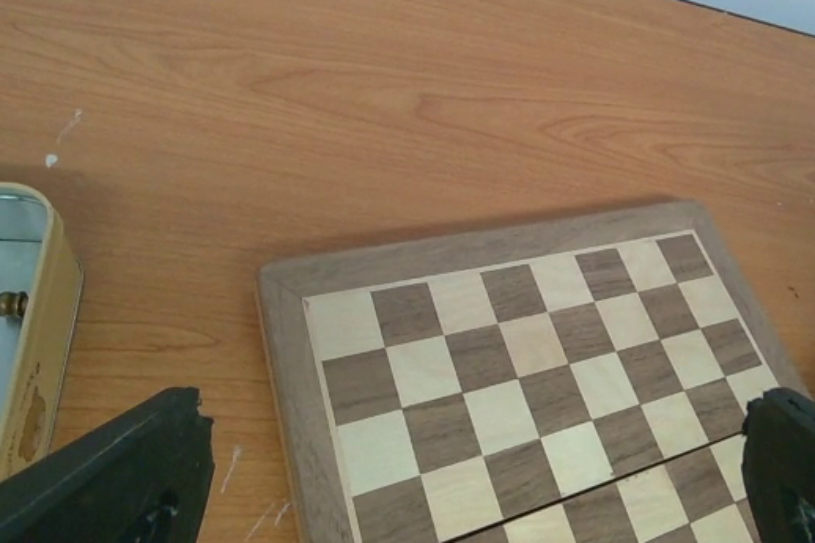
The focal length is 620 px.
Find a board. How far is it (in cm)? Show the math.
Pixel: (472, 380)
Endpoints: (508, 229), (559, 509)
Span in pixels = √((559 − 508)² + (509 − 229)²) = 285 px
Real span ≈ 14.6 cm
Depth = focal length × real span ÷ span in pixels = 620 × 14.6 ÷ 285 = 31.8 cm
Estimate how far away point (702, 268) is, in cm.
38.4
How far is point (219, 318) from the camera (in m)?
0.302
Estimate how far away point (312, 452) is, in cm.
26.0
